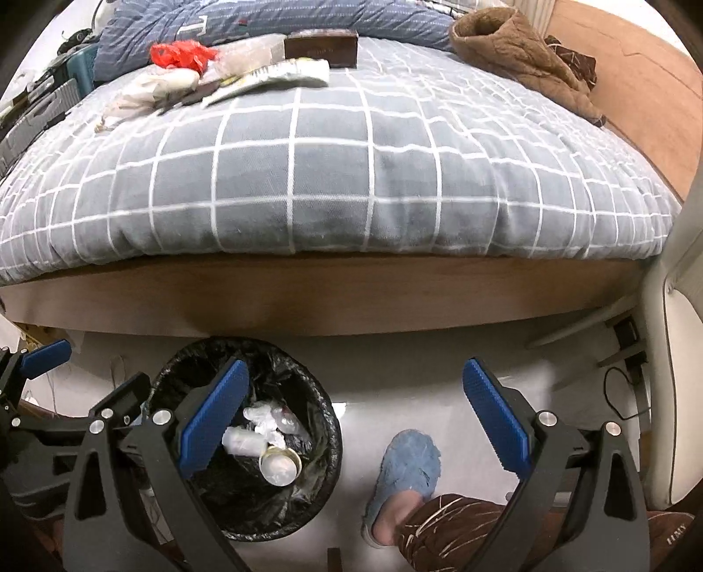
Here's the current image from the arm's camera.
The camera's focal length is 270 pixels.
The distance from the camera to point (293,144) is 14.5 cm.
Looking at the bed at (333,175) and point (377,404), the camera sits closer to the bed at (333,175).
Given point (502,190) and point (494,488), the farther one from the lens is point (494,488).
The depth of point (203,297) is 24.6 cm.
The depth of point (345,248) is 18.4 cm.
